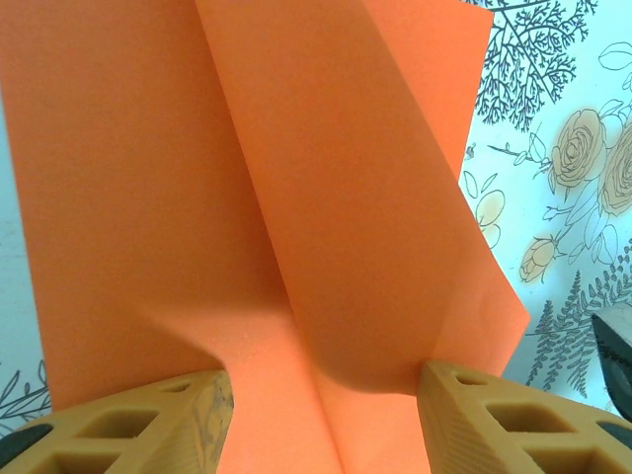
How distant is the bright orange paper sheet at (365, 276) from the gripper fingertips, in centimeters? Answer: 3
